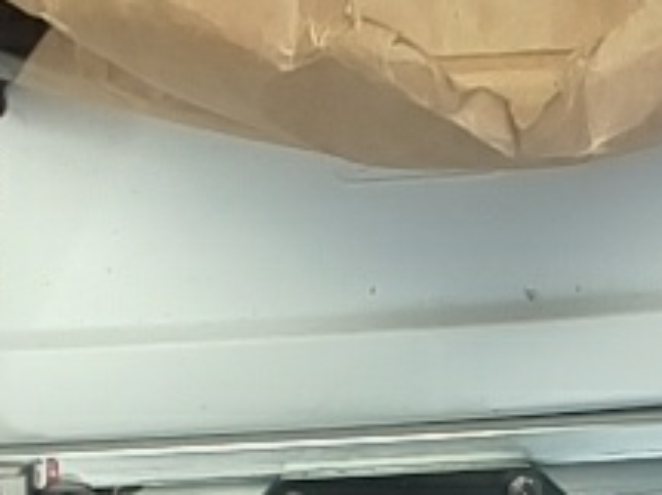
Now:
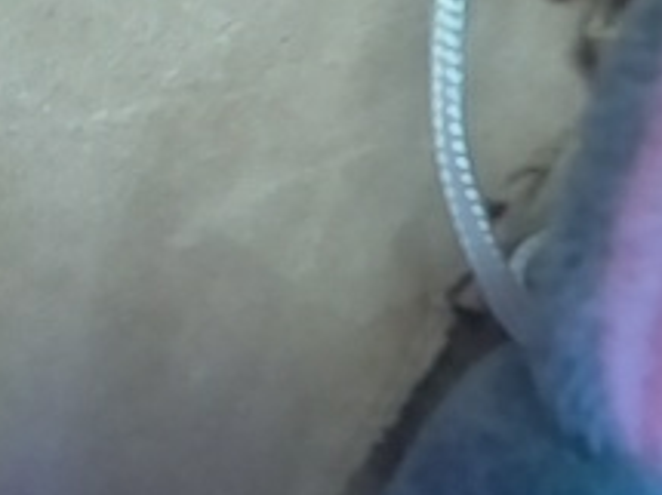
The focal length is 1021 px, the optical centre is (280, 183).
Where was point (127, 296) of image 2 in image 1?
out of view
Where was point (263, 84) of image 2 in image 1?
out of view
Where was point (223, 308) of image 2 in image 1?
out of view
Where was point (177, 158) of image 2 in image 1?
out of view
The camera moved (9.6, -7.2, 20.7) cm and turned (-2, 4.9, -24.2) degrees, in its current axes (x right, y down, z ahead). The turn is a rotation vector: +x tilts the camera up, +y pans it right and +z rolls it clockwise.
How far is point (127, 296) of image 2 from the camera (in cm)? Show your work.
Match in image 1: out of view, so can't triangulate
Depth ≈ 8.0 cm
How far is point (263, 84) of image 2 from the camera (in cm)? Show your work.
Match in image 1: out of view, so can't triangulate
Depth ≈ 8.2 cm
